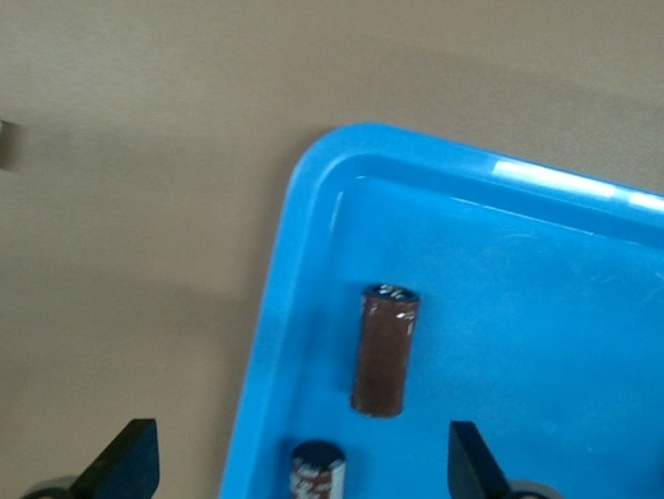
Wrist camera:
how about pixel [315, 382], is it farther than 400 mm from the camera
Nope.
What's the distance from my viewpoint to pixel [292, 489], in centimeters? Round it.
Roughly 25 cm.
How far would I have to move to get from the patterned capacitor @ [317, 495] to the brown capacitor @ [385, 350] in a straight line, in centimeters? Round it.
Roughly 8 cm.
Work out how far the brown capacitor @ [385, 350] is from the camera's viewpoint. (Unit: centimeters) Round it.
Roughly 24 cm.
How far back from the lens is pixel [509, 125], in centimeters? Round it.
Roughly 25 cm.
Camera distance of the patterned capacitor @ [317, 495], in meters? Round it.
Roughly 0.25 m.
